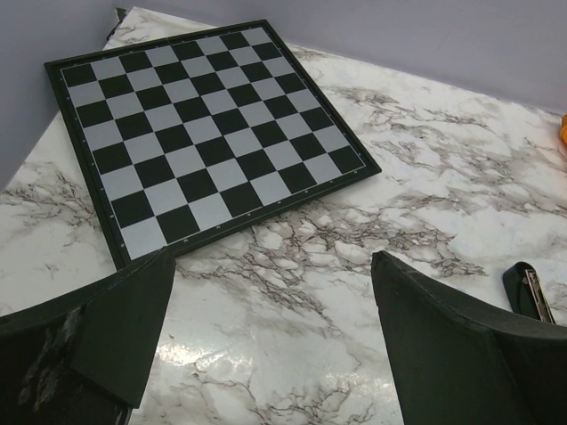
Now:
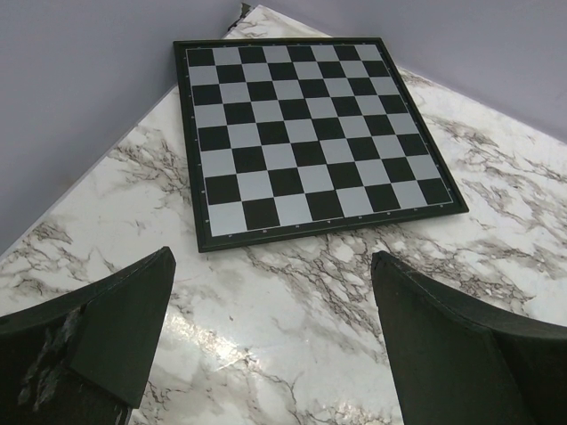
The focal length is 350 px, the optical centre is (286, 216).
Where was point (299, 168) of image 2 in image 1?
[208, 168]
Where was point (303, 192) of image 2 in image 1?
[217, 191]
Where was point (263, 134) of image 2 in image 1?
[164, 141]
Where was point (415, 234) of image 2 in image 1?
[337, 205]
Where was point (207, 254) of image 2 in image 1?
hidden
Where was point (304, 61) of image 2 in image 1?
[192, 57]
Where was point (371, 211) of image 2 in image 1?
[289, 193]
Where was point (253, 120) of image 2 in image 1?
[150, 130]
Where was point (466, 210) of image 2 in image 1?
[379, 170]
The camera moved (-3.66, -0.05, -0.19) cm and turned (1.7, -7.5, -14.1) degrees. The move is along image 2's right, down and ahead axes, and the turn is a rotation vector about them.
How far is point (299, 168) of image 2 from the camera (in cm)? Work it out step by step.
Same point in image 1: (208, 168)
Lens distortion: small
Corrected for the turn = (208, 168) rotated by (-1.7, 7.5, 14.1) degrees = (267, 168)
Shift in x = 267 − 299 = -32 px
Pixels from centre = 267 − 286 = -19 px
Depth = (focal length × move right − pixels from centre × move ahead) / shift = (350 × (-3.66) − (-19) × (-0.19)) / (-32) = (-1281 − 3.61) / (-32) = -1284.61 / (-32) = 40.1 cm
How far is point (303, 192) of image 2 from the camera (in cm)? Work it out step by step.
Same point in image 1: (217, 191)
Lens distortion: small
Corrected for the turn = (217, 191) rotated by (-1.7, 7.5, 14.1) degrees = (270, 191)
Shift in x = 270 − 303 = -33 px
Pixels from centre = 270 − 286 = -16 px
Depth = (focal length × move right − pixels from centre × move ahead) / shift = (350 × (-3.66) − (-16) × (-0.19)) / (-33) = (-1281 − 3.04) / (-33) = -1284.04 / (-33) = 38.9 cm
